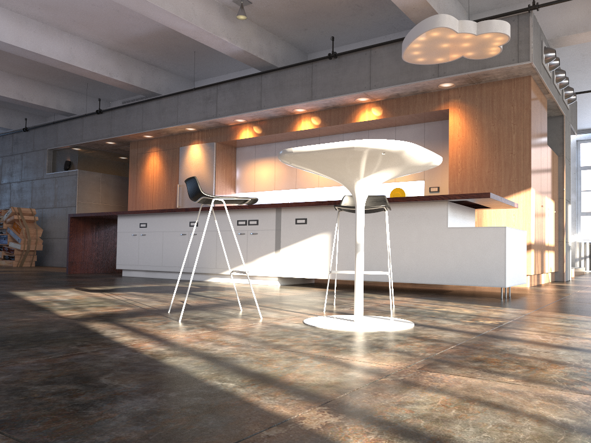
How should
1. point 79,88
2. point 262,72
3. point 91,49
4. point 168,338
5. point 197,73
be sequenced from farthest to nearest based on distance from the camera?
point 79,88, point 197,73, point 91,49, point 262,72, point 168,338

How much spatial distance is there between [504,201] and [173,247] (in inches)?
170

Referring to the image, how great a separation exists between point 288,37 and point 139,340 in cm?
728

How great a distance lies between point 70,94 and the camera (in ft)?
37.8

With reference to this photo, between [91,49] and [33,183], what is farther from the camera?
[33,183]

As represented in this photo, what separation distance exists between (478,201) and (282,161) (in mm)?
2629

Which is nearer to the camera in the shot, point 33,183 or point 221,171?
point 221,171

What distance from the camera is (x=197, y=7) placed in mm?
6985

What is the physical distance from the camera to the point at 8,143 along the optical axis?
42.3ft

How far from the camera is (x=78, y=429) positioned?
1108mm

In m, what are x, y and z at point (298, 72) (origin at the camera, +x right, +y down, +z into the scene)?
(-0.30, -2.51, 7.99)

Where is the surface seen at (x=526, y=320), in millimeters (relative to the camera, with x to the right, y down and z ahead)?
(1280, 537, 3123)

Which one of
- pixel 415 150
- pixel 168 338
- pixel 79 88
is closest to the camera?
pixel 168 338

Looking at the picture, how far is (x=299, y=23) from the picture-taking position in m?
7.98

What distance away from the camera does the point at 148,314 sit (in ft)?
10.2

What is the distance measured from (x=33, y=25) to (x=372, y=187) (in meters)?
7.58

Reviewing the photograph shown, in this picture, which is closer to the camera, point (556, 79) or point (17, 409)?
point (17, 409)

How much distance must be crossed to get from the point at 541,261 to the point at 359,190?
16.8ft

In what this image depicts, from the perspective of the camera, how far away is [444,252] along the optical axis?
4.92 m

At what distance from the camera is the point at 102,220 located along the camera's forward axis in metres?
8.68

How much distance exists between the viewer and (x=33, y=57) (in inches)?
323

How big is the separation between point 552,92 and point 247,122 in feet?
16.3

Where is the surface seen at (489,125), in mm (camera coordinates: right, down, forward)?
(2295, -1429, 6807)
